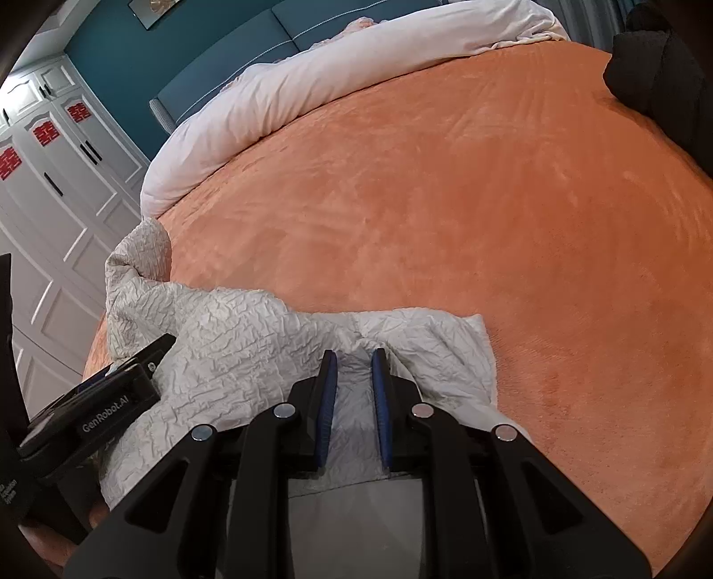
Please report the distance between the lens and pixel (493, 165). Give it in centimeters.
20.1 centimeters
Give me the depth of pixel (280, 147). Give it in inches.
20.6 inches
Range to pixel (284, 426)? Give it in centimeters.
7.0 centimeters
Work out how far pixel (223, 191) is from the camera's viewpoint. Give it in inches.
20.9 inches
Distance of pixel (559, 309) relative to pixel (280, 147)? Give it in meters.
0.589 meters
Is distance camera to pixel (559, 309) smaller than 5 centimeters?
no
